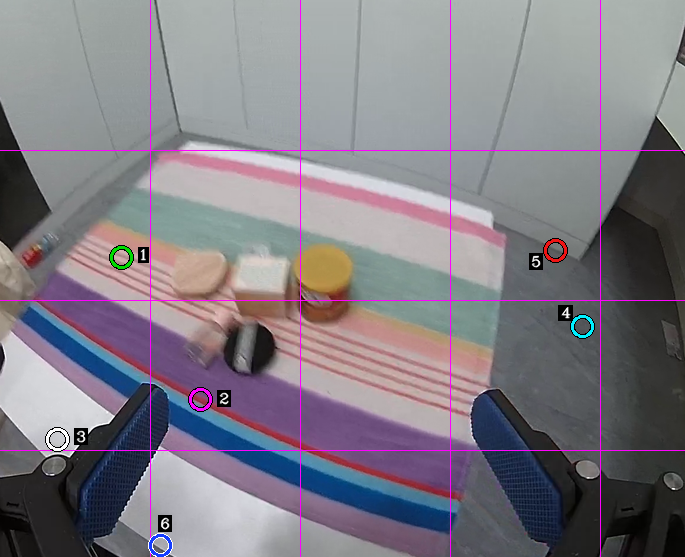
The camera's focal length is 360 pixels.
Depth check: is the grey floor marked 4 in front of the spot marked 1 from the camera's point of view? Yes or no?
no
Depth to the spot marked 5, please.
~1146 millimetres
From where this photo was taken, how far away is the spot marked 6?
~223 millimetres
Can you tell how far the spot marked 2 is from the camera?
~318 millimetres
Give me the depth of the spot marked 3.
~265 millimetres
